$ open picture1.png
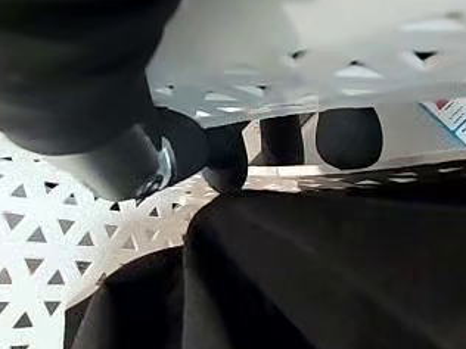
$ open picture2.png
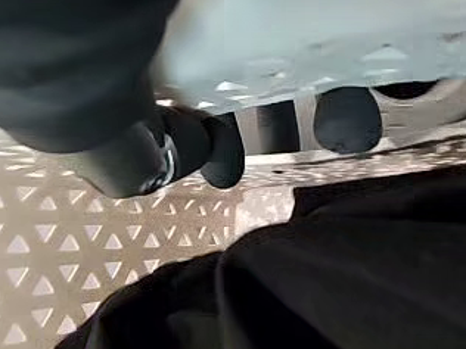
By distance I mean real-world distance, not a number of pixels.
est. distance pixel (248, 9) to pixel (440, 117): 5.2 centimeters
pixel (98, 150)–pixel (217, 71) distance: 2.8 centimeters
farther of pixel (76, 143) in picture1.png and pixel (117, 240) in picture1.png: pixel (117, 240) in picture1.png
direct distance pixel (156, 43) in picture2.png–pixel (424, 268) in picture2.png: 6.2 centimeters
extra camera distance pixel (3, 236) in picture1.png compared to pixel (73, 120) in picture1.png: 7.6 centimeters
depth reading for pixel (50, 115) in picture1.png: 7.9 centimeters
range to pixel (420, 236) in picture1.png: 8.4 centimeters
